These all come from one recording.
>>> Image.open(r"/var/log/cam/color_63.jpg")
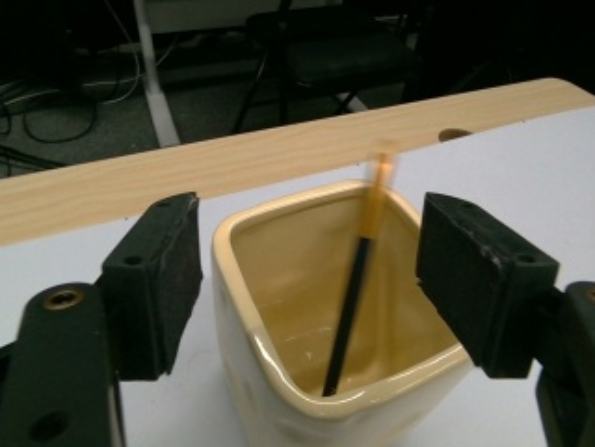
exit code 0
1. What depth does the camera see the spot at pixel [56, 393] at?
Roughly 5.1 cm from the viewpoint.
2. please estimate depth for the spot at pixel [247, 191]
Around 32.7 cm.
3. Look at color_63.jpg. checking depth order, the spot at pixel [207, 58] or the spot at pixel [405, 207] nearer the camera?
The nearer one is the spot at pixel [405, 207].
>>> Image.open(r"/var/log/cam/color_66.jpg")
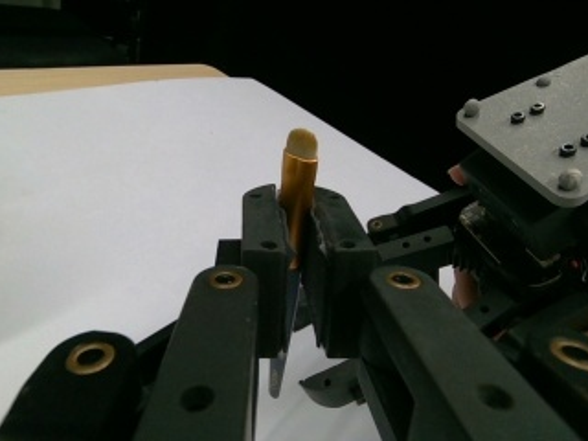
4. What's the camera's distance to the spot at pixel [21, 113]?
34.6 cm from the camera.
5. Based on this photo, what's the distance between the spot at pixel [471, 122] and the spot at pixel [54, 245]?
Roughly 24.8 cm in a straight line.
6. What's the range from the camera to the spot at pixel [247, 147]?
That's 44.8 cm.
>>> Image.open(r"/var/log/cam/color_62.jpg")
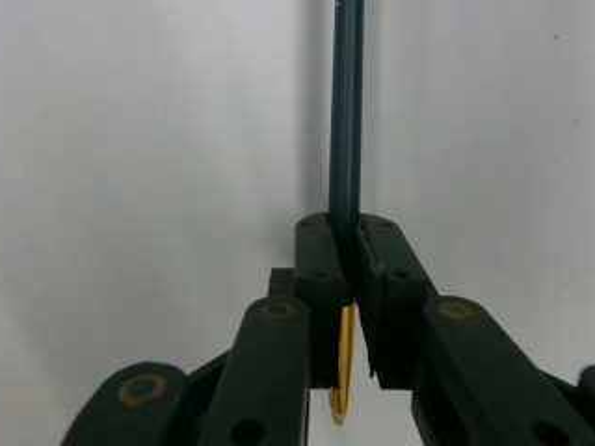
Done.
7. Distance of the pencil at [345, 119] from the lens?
Around 9.2 cm.
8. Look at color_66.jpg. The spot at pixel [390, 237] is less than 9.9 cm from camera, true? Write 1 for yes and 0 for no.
0
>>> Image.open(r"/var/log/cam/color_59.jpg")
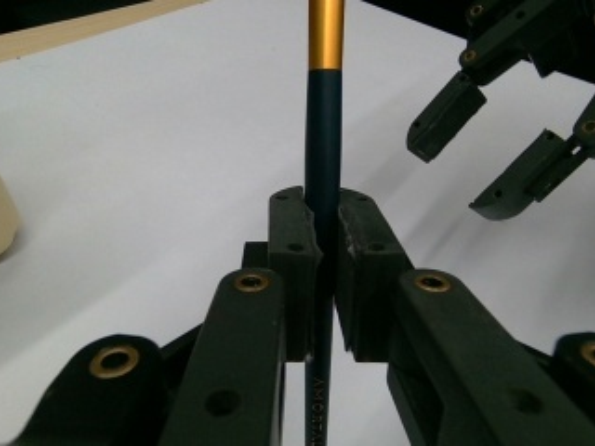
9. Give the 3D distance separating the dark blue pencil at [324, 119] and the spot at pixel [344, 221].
It comes to 2.3 cm.
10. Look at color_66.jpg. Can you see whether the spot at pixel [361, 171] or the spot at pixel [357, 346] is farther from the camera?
I'd go with the spot at pixel [361, 171].
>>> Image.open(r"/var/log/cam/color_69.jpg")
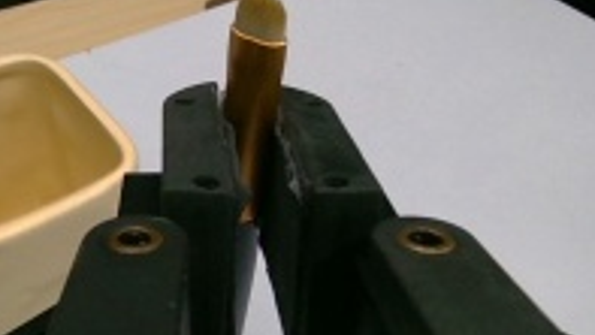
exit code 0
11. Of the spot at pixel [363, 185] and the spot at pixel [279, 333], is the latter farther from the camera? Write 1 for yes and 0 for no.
1
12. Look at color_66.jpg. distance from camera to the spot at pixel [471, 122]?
Somewhere near 14.5 cm.
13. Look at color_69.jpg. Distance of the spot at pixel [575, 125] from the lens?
47.8 cm or so.
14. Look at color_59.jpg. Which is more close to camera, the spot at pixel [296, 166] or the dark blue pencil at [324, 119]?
The dark blue pencil at [324, 119] is nearer the lens.
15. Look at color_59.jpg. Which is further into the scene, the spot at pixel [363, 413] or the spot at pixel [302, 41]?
The spot at pixel [302, 41], by depth.
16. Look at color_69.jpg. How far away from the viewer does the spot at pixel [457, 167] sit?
Around 42.4 cm.
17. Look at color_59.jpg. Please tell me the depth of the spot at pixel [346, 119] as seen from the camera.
Roughly 32.5 cm.
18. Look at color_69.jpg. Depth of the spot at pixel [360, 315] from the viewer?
The camera is 8.4 cm from the spot at pixel [360, 315].
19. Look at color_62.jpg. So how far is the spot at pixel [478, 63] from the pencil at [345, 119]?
Around 4.2 cm.
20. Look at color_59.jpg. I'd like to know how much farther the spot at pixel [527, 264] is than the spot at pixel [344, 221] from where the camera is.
Looks like 15.0 cm.
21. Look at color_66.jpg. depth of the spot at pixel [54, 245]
Estimated at 25.0 cm.
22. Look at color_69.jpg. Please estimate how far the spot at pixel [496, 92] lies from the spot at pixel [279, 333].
roughly 26.4 cm
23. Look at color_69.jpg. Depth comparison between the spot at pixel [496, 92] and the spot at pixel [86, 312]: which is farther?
The spot at pixel [496, 92].
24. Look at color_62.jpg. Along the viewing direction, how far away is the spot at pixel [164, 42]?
Maybe 9.9 cm.
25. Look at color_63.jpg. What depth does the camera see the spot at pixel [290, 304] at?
20.9 cm or so.
